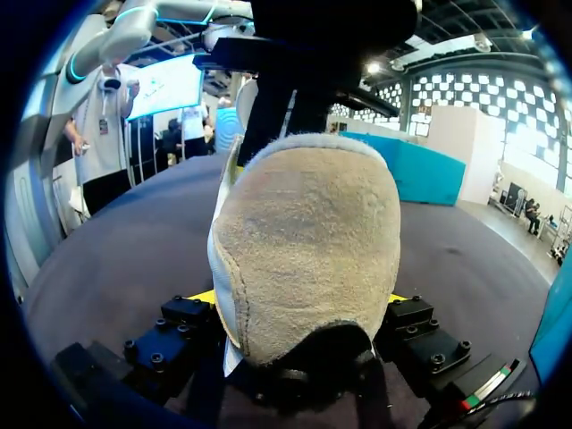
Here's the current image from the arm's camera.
the surface at (162, 212) depth estimate:
253 millimeters
measured depth of the surface at (254, 122):
98 millimeters
sensor-to-surface at (396, 164) distance:
352 millimeters
depth of the surface at (153, 232):
198 millimeters
distance between the surface at (431, 273) and the surface at (396, 164):
262 millimeters
the surface at (427, 152) camera depth:
344 millimeters
